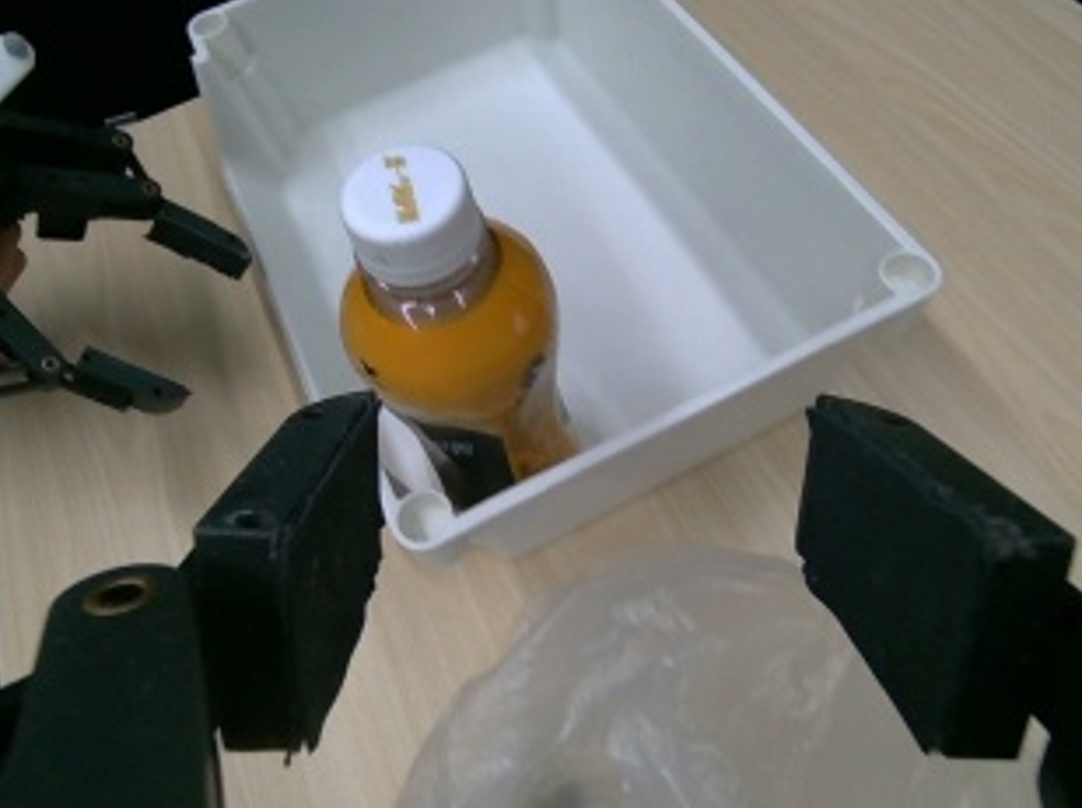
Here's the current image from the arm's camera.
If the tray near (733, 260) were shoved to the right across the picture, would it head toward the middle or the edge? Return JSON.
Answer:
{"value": "the edge"}
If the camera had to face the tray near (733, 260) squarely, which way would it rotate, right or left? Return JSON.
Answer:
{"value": "right"}
